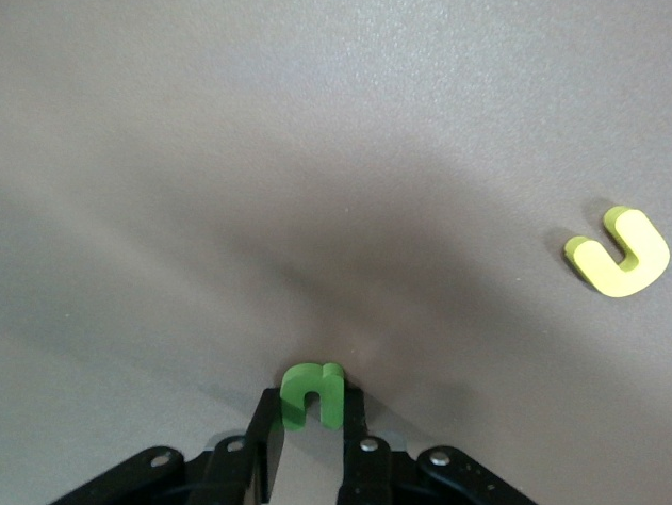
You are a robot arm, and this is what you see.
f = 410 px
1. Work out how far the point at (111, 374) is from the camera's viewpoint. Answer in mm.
163 mm
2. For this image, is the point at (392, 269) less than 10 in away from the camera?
yes
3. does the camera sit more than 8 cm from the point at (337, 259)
yes
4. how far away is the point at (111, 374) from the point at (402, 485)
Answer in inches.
4.8 in
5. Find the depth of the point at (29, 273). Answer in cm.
15.4 cm
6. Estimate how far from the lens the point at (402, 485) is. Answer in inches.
4.2 in
